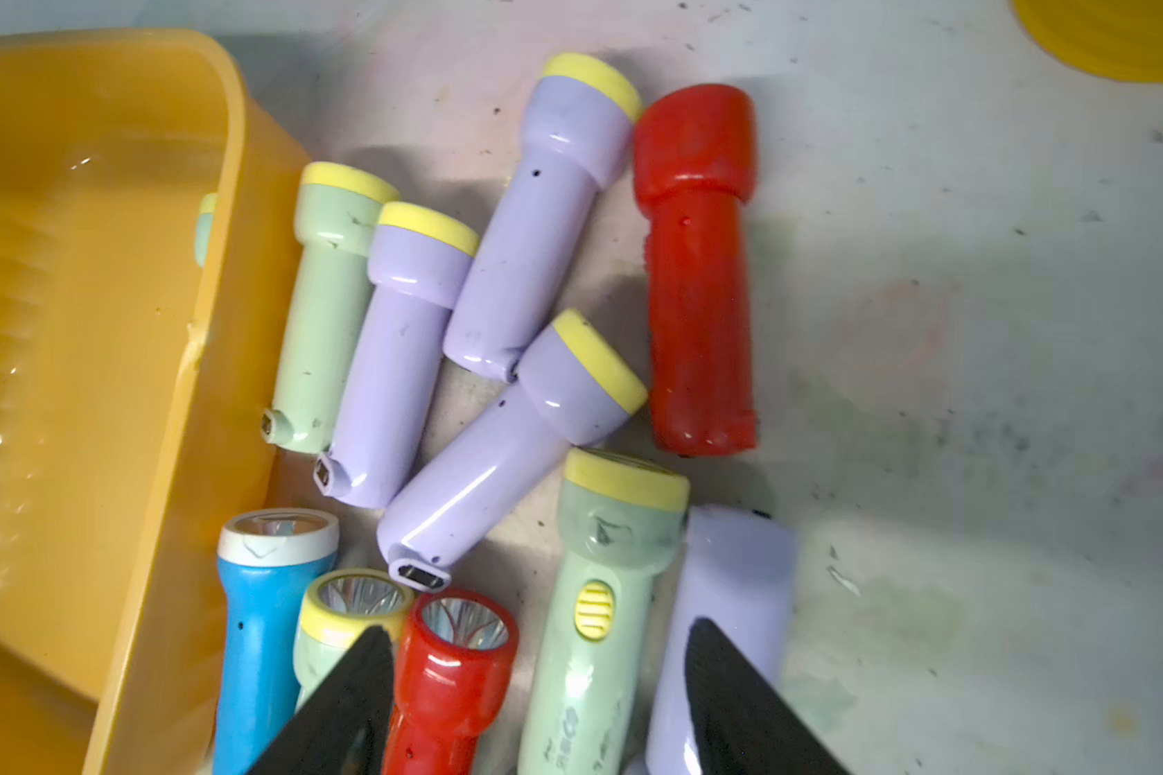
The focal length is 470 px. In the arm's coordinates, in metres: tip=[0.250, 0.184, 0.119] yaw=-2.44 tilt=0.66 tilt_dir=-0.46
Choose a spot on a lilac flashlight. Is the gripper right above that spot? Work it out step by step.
Lilac flashlight: at (573, 395)
Spot straight below the gripper: (588, 561)
Error right in the image ≈ -0.005 m
Error up in the image ≈ 0.053 m
Image right, in the arm's axes = (cos(yaw), sin(yaw)) = (cos(-2.44), sin(-2.44)) = (-0.764, -0.645)
Image up, in the arm's axes = (-sin(yaw), cos(yaw)) = (0.645, -0.764)
Move = error right × image right + error up × image up = -0.005 × (-0.764, -0.645) + 0.053 × (0.645, -0.764) = (0.038, -0.037) m
Target = tip + move = (0.250, 0.184) + (0.038, -0.037) = (0.288, 0.147) m
Length of the move = √(0.038² + (-0.037)²) = 0.053 m
Lined up (within 0.02 m)? 0.053 ≥ 0.02, so no
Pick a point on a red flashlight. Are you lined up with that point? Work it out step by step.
Red flashlight: at (694, 161)
Spot straight below the gripper: (588, 561)
Error right in the image ≈ 0.039 m
Error up in the image ≈ 0.130 m
Image right, in the arm's axes = (cos(yaw), sin(yaw)) = (cos(-2.44), sin(-2.44)) = (-0.764, -0.645)
Image up, in the arm's axes = (-sin(yaw), cos(yaw)) = (0.645, -0.764)
Move = error right × image right + error up × image up = 0.039 × (-0.764, -0.645) + 0.130 × (0.645, -0.764) = (0.054, -0.124) m
Target = tip + move = (0.250, 0.184) + (0.054, -0.124) = (0.304, 0.060) m
Length of the move = √(0.054² + (-0.124)²) = 0.135 m
Lined up (within 0.02 m)? 0.135 ≥ 0.02, so no
